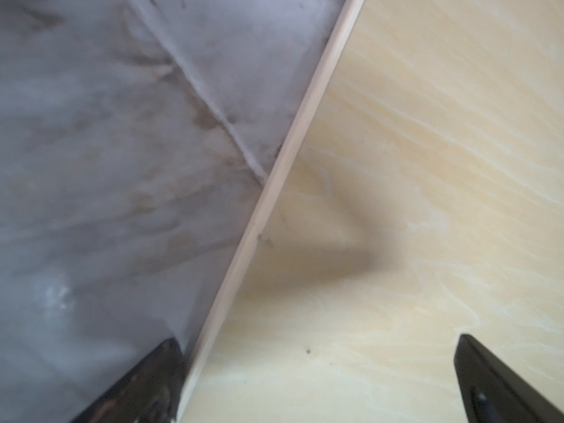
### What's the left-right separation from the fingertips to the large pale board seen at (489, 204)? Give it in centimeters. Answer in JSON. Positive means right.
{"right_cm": 8.4}

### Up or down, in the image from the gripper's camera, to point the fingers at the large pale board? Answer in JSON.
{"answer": "up"}

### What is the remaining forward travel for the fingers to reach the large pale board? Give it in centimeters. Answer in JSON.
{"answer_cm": 5.9}

